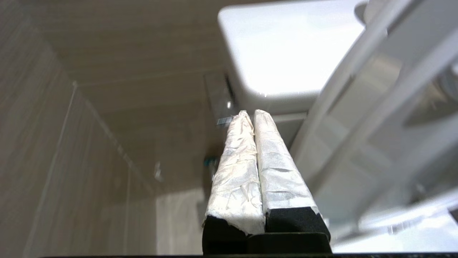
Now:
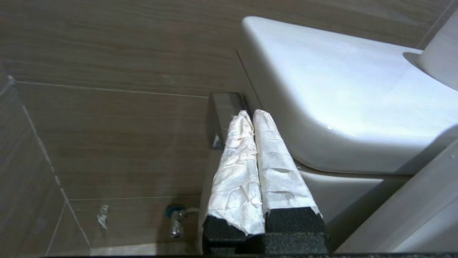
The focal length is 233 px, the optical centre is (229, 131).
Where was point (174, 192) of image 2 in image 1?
[207, 146]
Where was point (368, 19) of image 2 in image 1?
out of view
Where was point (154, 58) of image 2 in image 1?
[166, 46]
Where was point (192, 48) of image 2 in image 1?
[193, 31]
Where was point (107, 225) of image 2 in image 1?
[163, 177]
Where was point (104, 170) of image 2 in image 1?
[151, 137]
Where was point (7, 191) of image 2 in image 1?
[95, 159]
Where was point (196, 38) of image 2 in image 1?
[194, 23]
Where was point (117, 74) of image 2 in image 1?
[143, 64]
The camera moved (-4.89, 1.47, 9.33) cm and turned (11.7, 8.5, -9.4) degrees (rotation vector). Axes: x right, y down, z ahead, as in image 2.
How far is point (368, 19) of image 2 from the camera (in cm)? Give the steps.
Match in image 1: out of view, so can't triangulate
Depth by eye ≈ 34.0 cm
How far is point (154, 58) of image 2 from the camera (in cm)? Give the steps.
Match in image 1: (166, 46)
Lens distortion: small
With the camera's turn undone = (166, 46) rotated by (-11.7, -8.5, 9.4) degrees = (143, 82)
Parallax in y = 82 − 58 = 24 px
Pixels from centre = 82 − 131 = -49 px
Depth = (focal length × move down − pixels from centre × move ahead) ÷ parallax = (233 × 1.47 − (-49) × 9.33) ÷ 24 = (342.51 − (-457.17)) ÷ 24 = 799.68 ÷ 24 = 33.3 cm
